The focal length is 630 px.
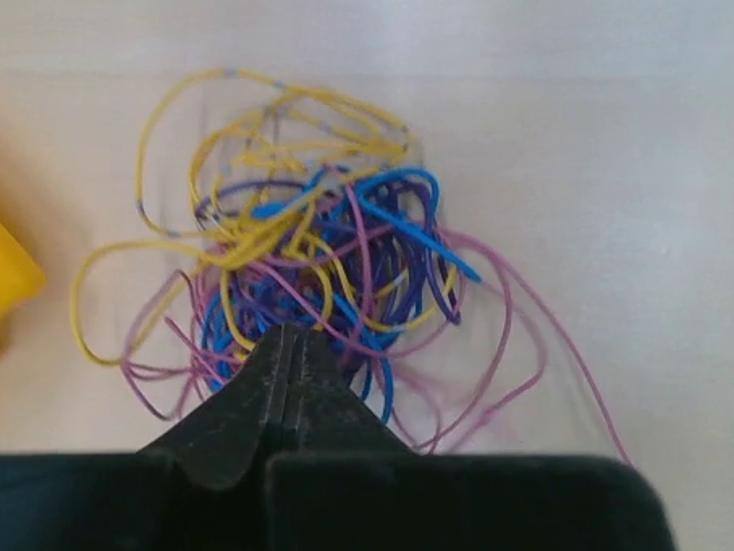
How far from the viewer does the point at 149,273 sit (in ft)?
0.665

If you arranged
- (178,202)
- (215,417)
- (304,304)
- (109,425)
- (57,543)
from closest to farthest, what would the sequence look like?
(57,543) < (215,417) < (304,304) < (178,202) < (109,425)

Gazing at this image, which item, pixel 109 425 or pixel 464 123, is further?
pixel 109 425

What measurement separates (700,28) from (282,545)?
0.583ft

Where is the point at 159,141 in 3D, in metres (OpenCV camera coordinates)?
(-0.065, -0.042, 0.192)

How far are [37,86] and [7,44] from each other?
0.054ft

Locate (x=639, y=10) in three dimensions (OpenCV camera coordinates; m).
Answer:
(0.070, -0.068, 0.166)

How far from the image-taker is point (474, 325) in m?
0.191

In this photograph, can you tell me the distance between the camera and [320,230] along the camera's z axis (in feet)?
0.564

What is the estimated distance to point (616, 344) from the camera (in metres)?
0.187

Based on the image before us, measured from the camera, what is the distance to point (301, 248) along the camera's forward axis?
17.2cm

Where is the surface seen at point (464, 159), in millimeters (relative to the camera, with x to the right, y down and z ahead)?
(27, -33, 181)

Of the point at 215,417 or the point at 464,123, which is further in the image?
the point at 464,123

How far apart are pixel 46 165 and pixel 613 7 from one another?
0.175m

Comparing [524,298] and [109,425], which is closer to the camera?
[524,298]

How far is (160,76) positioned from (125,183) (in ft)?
0.117

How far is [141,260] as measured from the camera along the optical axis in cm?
20.2

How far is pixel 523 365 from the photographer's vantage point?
192 millimetres

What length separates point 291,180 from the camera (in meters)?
0.186

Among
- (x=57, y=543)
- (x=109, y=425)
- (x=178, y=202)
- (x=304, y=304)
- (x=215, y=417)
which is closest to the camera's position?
(x=57, y=543)

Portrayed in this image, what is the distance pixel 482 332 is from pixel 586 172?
0.054 meters

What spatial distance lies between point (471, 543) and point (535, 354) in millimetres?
165

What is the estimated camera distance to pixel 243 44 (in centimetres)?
18.2
